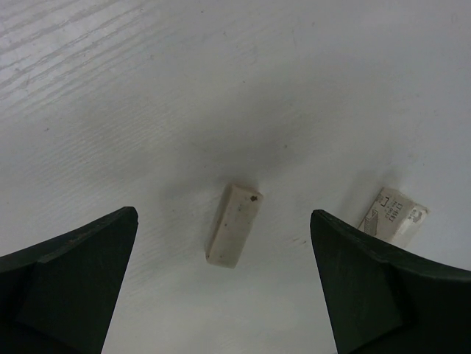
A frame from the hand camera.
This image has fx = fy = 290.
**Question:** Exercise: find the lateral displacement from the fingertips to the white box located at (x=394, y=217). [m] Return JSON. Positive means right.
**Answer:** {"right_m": 0.111}

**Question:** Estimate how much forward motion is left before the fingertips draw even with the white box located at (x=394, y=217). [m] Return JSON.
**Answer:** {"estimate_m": 0.019}

